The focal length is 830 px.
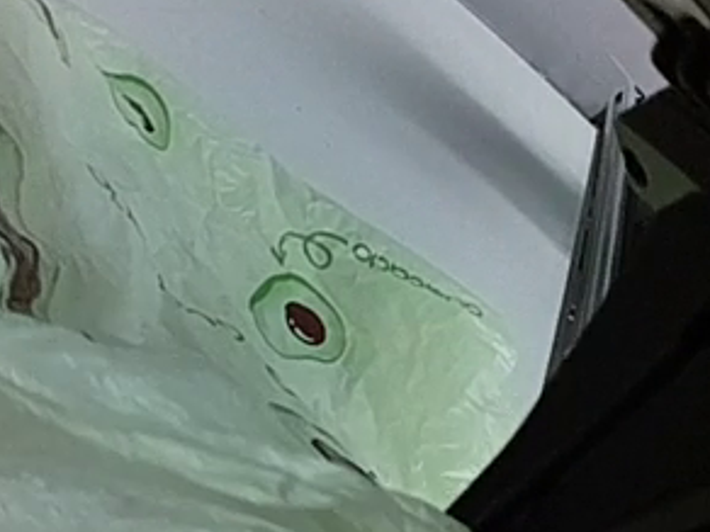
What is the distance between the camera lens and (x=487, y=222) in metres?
0.49

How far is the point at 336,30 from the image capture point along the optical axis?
0.51 m

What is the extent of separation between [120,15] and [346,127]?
0.459ft

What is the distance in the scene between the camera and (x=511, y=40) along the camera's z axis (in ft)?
2.25

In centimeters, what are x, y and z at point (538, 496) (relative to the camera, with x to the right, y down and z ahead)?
(2.5, 3.2, 11.0)

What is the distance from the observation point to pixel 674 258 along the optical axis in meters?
0.11

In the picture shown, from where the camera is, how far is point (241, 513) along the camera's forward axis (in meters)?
0.10

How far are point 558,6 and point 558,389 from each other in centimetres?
60.6

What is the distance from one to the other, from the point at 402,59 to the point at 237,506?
467mm

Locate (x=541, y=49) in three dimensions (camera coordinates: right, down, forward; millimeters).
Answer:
(159, -186, 683)

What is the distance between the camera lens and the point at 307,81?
0.47m

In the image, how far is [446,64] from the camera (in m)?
0.57

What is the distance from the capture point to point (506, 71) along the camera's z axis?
61.5cm

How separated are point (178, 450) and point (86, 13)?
344 millimetres

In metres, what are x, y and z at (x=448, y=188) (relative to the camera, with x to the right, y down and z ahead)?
(0.056, -0.046, 0.490)

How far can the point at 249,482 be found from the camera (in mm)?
100

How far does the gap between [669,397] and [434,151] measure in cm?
40.8
